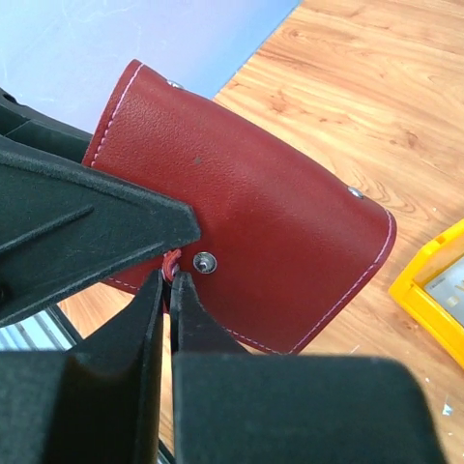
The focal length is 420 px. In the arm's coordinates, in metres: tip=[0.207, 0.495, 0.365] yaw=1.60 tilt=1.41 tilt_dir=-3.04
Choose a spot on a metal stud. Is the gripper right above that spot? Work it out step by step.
Metal stud: at (205, 262)
Going straight down, the gripper lands at: (171, 284)
Offset right in the image ≈ 0.013 m
Offset up in the image ≈ 0.006 m
Image right, in the arm's axes = (cos(yaw), sin(yaw)) = (cos(1.60), sin(1.60)) = (-0.029, 1.000)
Image up, in the arm's axes = (-sin(yaw), cos(yaw)) = (-1.000, -0.029)
Move = offset right · image right + offset up · image up = 0.013 · (-0.029, 1.000) + 0.006 · (-1.000, -0.029) = (-0.006, 0.013) m
New position = tip + move = (0.207, 0.495) + (-0.006, 0.013) = (0.201, 0.508) m
Distance to move = √((-0.006)² + 0.013²) = 0.014 m
Lined up (within 0.02 m)? 0.014 < 0.02, so yes
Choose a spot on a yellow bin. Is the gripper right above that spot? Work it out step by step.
Yellow bin: at (427, 293)
Going straight down, the gripper lands at: (171, 284)
Offset right in the image ≈ 0.127 m
Offset up in the image ≈ 0.085 m (as if seen from straight overhead; perspective puts the point's pixel below the landing spot)
Image right, in the arm's axes = (cos(yaw), sin(yaw)) = (cos(1.60), sin(1.60)) = (-0.029, 1.000)
Image up, in the arm's axes = (-sin(yaw), cos(yaw)) = (-1.000, -0.029)
Move = offset right · image right + offset up · image up = 0.127 · (-0.029, 1.000) + 0.085 · (-1.000, -0.029) = (-0.089, 0.125) m
New position = tip + move = (0.207, 0.495) + (-0.089, 0.125) = (0.118, 0.620) m
Distance to move = √((-0.089)² + 0.125²) = 0.153 m
Lined up (within 0.02 m)? 0.153 ≥ 0.02, so no
